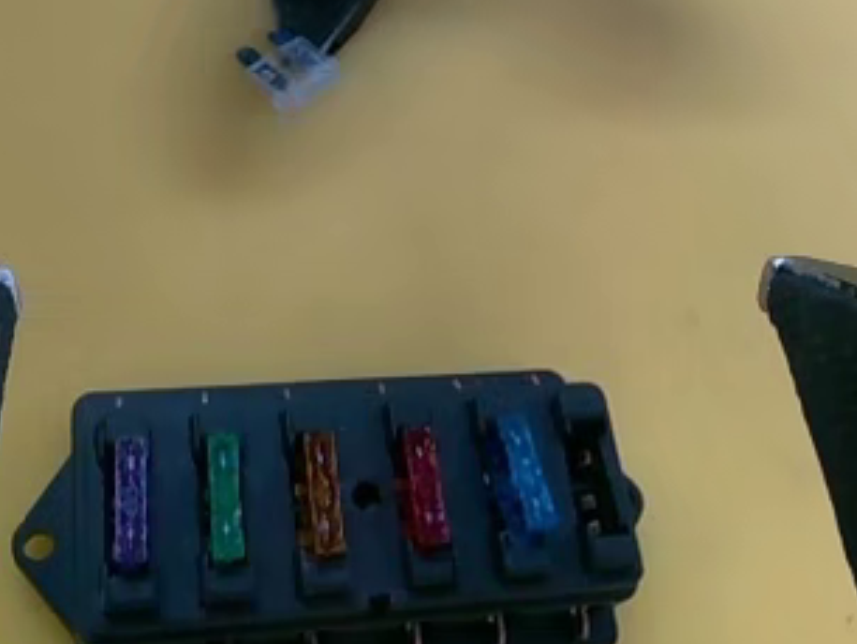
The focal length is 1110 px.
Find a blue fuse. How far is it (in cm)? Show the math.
Pixel: (529, 510)
Endpoints: (499, 418), (536, 536)
Apparent size = sqrt((536 - 499)^2 + (536 - 418)^2) = 124 px
Real size: about 2.0 cm
Distance = focal length * real size / apparent size = 1110 * 2.0 / 124 = 17.9 cm
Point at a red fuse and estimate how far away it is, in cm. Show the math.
Pixel: (422, 482)
Endpoints: (411, 430), (430, 552)
Apparent size = sqrt((430 - 411)^2 + (552 - 430)^2) = 123 px
Real size: about 2.0 cm
Distance = focal length * real size / apparent size = 1110 * 2.0 / 123 = 18.0 cm
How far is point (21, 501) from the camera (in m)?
0.191
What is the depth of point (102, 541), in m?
0.175
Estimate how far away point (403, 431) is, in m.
0.187
